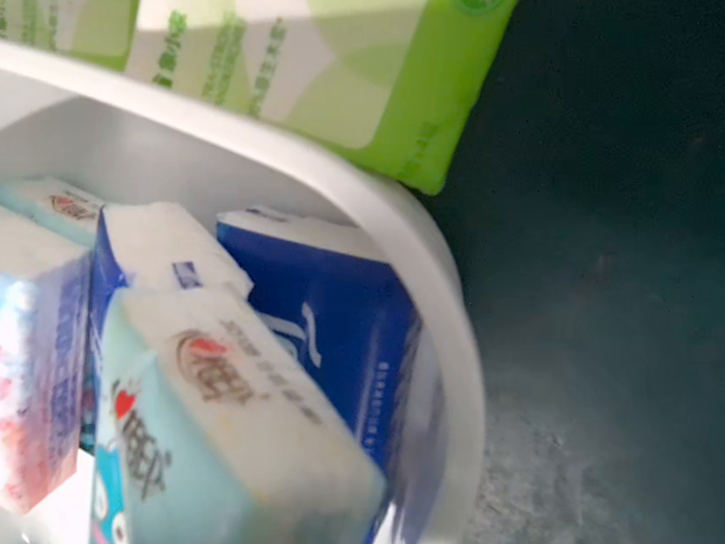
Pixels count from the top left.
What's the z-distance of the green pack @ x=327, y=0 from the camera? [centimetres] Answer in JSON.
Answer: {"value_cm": 11.7}
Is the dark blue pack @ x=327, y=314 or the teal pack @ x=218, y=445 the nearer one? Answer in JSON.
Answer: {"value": "teal pack"}
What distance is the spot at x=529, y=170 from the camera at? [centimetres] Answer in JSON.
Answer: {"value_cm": 16.0}
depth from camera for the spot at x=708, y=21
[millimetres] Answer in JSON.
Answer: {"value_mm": 147}
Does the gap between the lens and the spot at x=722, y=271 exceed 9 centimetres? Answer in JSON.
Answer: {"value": true}
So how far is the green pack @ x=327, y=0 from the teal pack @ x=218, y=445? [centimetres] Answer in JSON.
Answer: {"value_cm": 8.4}
